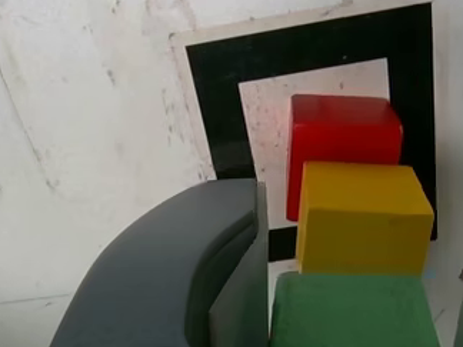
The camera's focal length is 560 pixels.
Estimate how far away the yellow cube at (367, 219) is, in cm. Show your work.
Actual size ≈ 4.0 cm
Endpoints: (299, 216), (432, 223)
Size in pixels = √((432 - 299)² + (223 - 216)²) = 133 px
Depth = focal length · actual size / size in pixels = 560 · 4.0 / 133 = 16.8 cm
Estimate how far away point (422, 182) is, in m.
0.25
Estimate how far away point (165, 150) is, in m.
0.25
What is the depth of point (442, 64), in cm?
22.1
